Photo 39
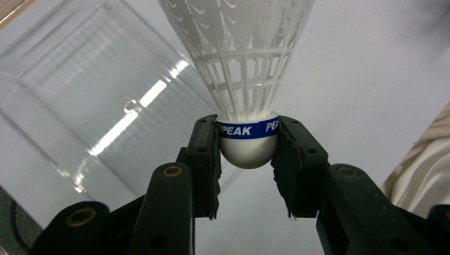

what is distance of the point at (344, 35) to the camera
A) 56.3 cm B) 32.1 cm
B

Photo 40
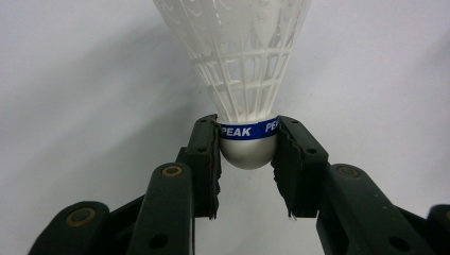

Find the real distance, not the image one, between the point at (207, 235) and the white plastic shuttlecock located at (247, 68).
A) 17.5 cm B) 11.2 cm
B

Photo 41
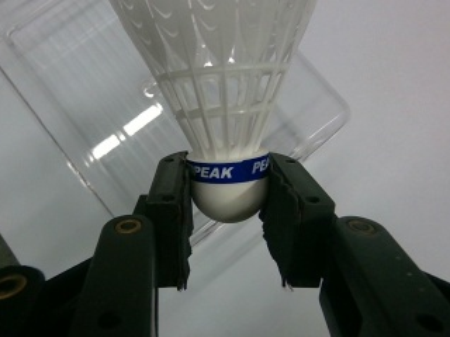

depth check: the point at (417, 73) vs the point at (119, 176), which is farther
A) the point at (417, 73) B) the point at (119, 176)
A

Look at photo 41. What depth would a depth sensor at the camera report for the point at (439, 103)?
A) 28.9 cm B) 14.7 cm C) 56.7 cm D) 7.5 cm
A

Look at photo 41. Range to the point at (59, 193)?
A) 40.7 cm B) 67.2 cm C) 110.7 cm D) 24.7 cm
D

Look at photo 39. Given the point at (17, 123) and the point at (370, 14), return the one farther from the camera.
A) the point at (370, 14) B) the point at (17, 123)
A

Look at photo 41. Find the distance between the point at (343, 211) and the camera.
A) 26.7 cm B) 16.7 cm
A

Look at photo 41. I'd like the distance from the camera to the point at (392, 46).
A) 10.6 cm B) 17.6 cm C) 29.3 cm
C

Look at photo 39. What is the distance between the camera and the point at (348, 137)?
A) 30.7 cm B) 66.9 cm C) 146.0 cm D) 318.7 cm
A

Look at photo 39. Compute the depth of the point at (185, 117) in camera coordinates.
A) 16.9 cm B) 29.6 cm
B

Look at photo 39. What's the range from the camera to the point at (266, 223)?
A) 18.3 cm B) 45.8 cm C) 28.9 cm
C

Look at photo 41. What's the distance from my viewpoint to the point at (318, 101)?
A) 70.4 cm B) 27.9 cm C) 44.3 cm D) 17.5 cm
B

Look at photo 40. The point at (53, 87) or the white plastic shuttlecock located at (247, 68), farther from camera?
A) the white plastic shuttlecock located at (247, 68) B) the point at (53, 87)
B

